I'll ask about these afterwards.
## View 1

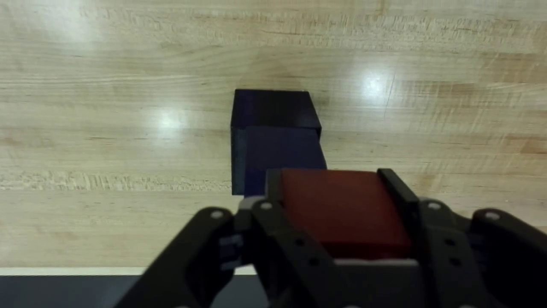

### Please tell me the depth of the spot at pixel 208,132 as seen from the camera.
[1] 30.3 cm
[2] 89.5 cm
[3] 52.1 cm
[1] 30.3 cm

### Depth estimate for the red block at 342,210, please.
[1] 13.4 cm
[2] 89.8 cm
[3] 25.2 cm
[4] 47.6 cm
[1] 13.4 cm

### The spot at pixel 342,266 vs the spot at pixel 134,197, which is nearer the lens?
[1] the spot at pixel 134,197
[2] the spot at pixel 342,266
[2] the spot at pixel 342,266

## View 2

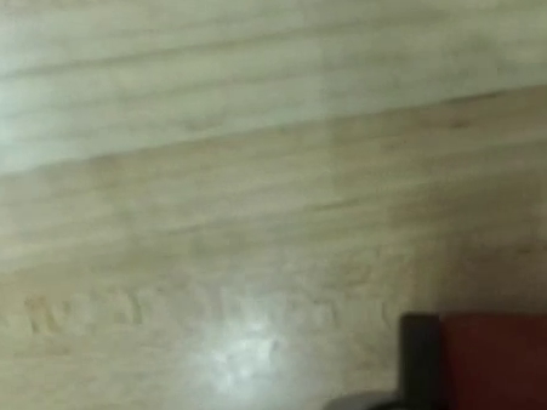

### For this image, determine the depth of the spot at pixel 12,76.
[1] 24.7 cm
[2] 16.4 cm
[2] 16.4 cm

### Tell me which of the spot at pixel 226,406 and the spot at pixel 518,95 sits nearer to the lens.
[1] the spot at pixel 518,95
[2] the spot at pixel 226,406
[1] the spot at pixel 518,95

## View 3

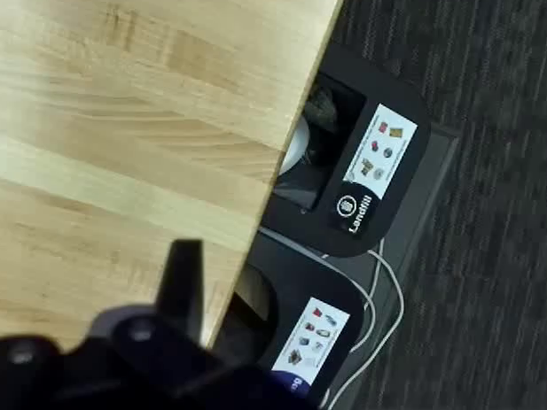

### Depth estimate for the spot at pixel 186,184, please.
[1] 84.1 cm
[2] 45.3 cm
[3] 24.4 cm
[2] 45.3 cm

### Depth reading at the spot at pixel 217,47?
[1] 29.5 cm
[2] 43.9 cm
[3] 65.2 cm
[2] 43.9 cm

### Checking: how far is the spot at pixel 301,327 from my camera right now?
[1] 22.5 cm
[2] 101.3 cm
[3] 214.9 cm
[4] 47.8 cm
[2] 101.3 cm

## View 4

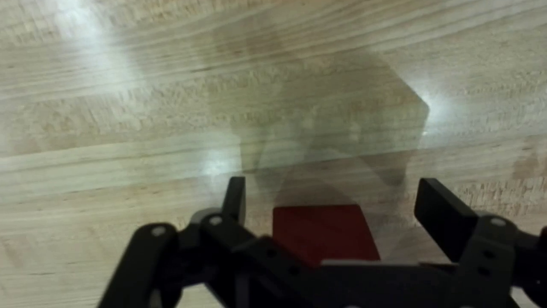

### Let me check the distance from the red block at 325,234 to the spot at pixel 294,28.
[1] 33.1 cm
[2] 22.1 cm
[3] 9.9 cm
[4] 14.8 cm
[3] 9.9 cm

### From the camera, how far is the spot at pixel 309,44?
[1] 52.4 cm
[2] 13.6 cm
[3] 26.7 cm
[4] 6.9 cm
[2] 13.6 cm

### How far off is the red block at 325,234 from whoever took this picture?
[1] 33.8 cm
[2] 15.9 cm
[2] 15.9 cm

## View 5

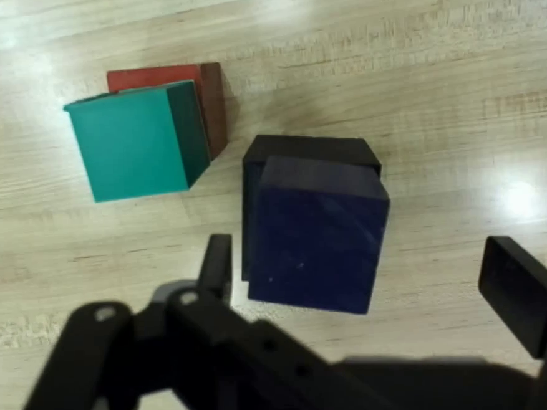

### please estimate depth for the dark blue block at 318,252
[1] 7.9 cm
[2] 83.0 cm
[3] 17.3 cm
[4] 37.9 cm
[3] 17.3 cm

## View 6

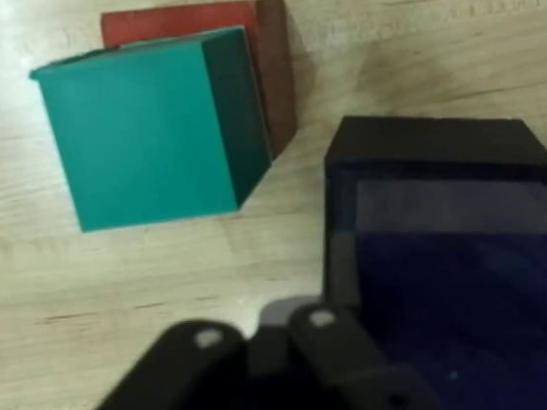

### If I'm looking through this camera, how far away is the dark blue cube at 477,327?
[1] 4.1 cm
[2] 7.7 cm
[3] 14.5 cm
[3] 14.5 cm

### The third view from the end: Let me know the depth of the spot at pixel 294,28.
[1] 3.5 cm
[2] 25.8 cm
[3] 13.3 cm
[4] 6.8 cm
[3] 13.3 cm

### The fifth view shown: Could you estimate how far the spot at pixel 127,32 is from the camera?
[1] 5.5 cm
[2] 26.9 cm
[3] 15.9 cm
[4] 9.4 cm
[2] 26.9 cm

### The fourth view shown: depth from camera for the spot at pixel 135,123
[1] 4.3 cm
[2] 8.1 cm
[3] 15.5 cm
[3] 15.5 cm

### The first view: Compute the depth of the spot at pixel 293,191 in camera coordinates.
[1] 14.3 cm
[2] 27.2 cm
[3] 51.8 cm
[1] 14.3 cm

